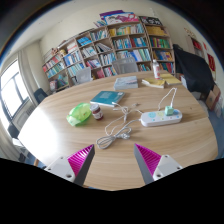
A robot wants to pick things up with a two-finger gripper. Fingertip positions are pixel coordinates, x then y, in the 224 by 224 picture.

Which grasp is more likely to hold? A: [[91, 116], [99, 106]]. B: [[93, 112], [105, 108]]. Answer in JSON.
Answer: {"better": "A", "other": "finger_hits_object"}

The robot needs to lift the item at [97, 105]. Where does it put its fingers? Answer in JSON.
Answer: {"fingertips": [[90, 113], [102, 108]]}

